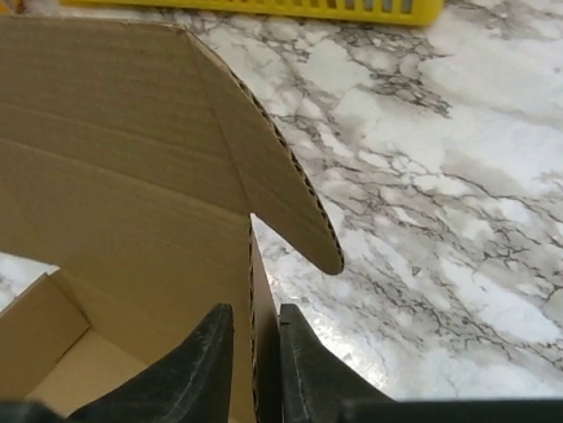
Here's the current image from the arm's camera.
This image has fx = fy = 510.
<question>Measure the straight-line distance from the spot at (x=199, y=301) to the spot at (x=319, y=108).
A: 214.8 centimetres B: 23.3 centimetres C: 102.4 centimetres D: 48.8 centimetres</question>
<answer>B</answer>
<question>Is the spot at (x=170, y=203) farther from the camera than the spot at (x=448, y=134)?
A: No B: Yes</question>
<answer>A</answer>
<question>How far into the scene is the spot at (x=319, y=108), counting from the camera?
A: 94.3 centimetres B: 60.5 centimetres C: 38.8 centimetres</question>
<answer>C</answer>
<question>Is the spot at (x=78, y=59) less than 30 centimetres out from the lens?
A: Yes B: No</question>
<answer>A</answer>
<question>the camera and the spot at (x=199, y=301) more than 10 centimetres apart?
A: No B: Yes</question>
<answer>B</answer>
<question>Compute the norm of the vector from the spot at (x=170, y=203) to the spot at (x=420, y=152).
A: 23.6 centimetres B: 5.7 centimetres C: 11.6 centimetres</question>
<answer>A</answer>
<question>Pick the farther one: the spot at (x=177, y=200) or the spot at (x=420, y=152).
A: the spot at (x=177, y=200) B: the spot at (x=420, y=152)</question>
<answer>B</answer>
